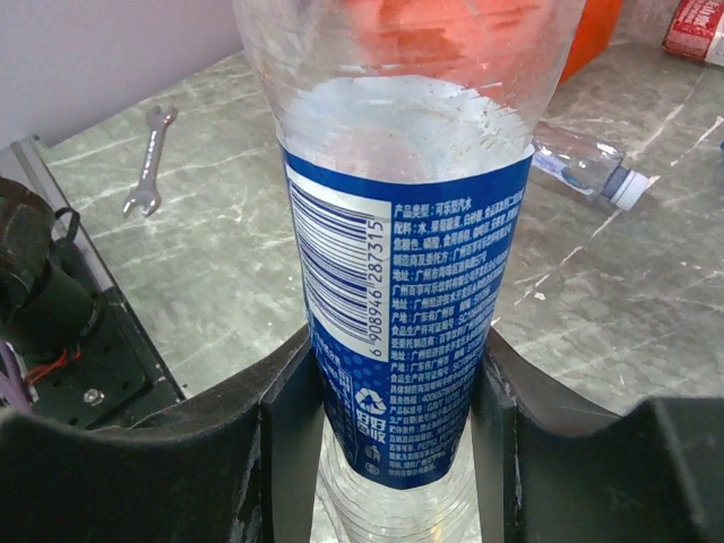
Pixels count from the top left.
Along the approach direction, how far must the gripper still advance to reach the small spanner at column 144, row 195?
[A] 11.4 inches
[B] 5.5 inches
A

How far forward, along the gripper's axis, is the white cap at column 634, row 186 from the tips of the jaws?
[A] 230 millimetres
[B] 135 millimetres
A

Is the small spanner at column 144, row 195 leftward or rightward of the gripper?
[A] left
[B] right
A

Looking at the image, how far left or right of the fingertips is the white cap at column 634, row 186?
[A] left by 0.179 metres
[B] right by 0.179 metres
B

